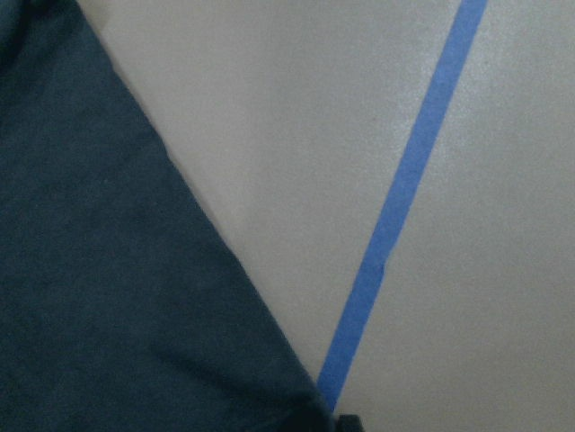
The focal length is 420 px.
The distance from the surface at (452, 276) to the surface at (420, 75) is 8.2cm.
Relative to the camera, the surface at (420, 75) sits at a depth of 17.1cm.
The surface at (69, 223) and the surface at (142, 258) sit about 3.3cm from each other.
